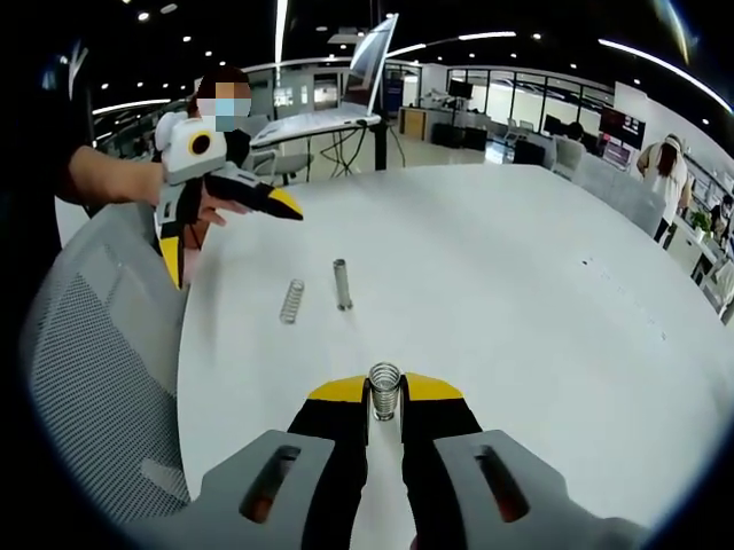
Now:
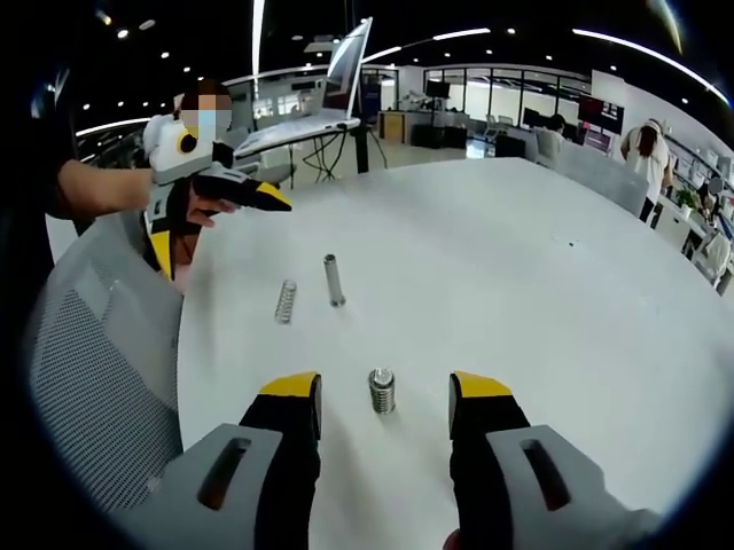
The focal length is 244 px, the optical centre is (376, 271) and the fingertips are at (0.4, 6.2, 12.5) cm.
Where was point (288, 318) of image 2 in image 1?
[293, 318]
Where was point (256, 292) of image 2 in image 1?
[262, 288]
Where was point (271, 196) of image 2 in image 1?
[283, 204]
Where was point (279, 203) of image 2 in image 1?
[290, 211]
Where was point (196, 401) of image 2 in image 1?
[197, 392]
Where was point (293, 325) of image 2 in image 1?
[297, 326]
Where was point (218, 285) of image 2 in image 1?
[225, 277]
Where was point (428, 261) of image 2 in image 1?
[439, 270]
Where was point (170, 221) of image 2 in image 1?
[179, 225]
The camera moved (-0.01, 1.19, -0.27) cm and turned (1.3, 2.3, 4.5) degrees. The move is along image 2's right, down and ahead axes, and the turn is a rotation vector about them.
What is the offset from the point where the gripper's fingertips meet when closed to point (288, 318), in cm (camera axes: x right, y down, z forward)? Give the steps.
In image 1: (293, 318)
Lens distortion: small
With the camera's turn undone = (293, 318) rotated by (-1.3, -2.3, -4.5) degrees = (286, 331)
Disparity in y = 331 - 318 = 13 px
Pixels from centre = 331 - 271 = 60 px
Depth = (focal length * move down - pixels from centre * move ahead) / disparity = (244 * 1.19 - 60 * (-0.27)) / 13 = (290.36 - (-16.2)) / 13 = 306.56 / 13 = 23.6 cm
Right of the camera: about -9.1 cm
Down from the camera: about 4.8 cm
From the fingertips = (right, down, depth) - fingertips = (-9.1, 4.8, 23.6) - (0.4, 6.2, 12.5) = (-9.5, -1.4, 11.1) cm
Would closing now pinch that exact spot? no
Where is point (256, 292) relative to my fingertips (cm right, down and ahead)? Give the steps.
In image 1: (262, 288)
Lens distortion: small
With the camera's turn undone = (262, 288) rotated by (-1.3, -2.3, -4.5) degrees = (252, 303)
Disparity in y = 303 - 292 = 11 px
Pixels from centre = 303 - 271 = 32 px
Depth = (focal length * move down - pixels from centre * move ahead) / disparity = (244 * 1.19 - 32 * (-0.27)) / 11 = (290.36 - (-8.64)) / 11 = 299 / 11 = 27.2 cm
Right of the camera: about -14.8 cm
Down from the camera: about 2.6 cm
From the fingertips = (right, down, depth) - fingertips = (-14.8, 2.6, 27.2) - (0.4, 6.2, 12.5) = (-15.2, -3.6, 14.7) cm
Would closing now pinch that exact spot? no
